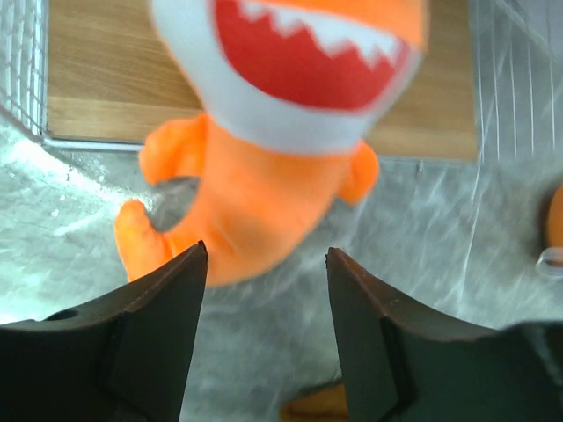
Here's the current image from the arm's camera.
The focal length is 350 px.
Measured from the camera, the spot at 336,110 is 0.131 m away.
Out of the spot at 285,229 and the spot at 312,391, closest to the camera is the spot at 285,229.
The spot at 336,110 lies at a distance from the spot at 489,69 of about 0.251 m.
